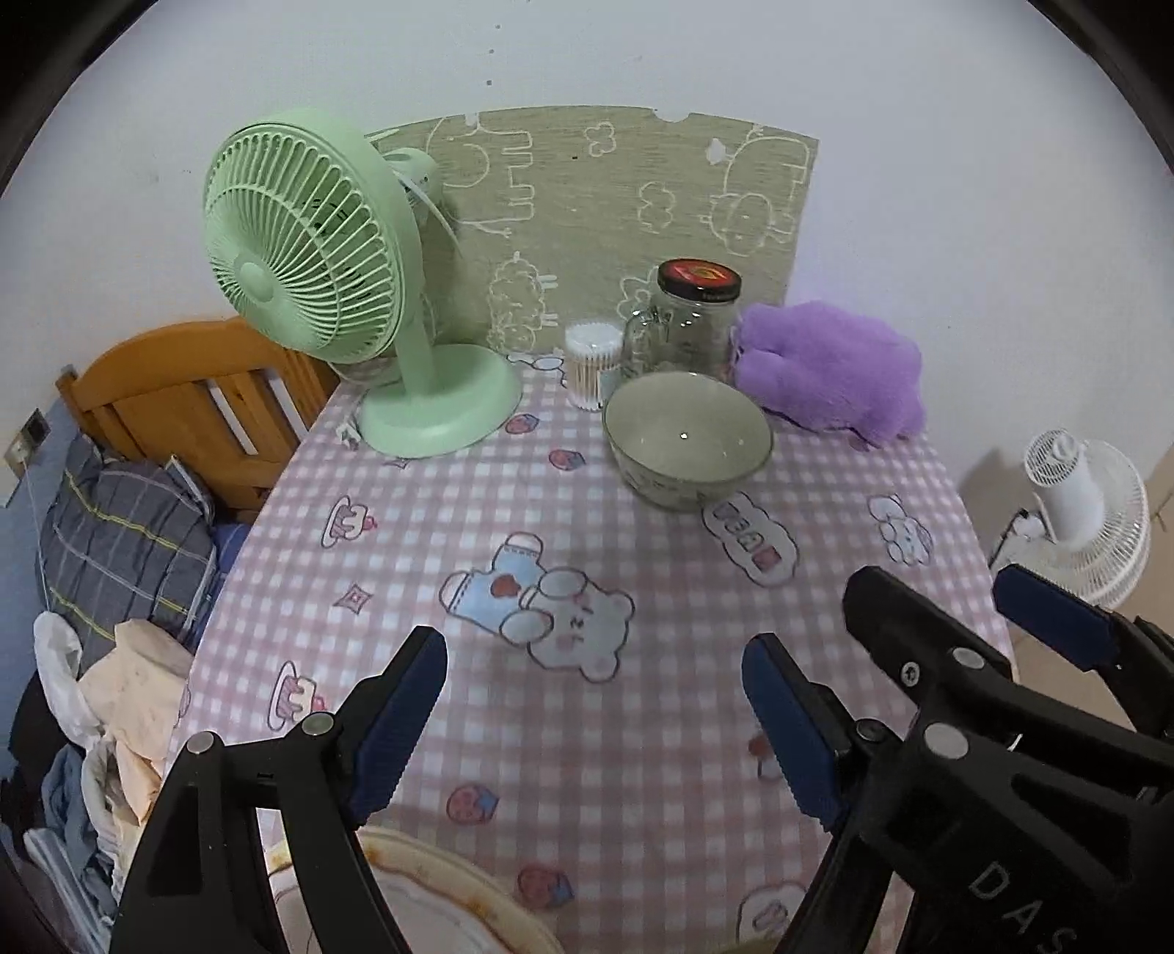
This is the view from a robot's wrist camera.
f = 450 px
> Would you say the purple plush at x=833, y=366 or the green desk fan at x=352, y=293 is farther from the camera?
That's the purple plush.
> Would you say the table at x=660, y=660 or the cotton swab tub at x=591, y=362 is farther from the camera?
That's the cotton swab tub.
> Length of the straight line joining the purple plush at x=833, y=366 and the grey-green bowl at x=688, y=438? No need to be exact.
It comes to 17 cm.
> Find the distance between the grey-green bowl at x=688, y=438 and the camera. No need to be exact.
36 cm.
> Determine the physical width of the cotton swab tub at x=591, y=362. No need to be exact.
It's about 5 cm across.
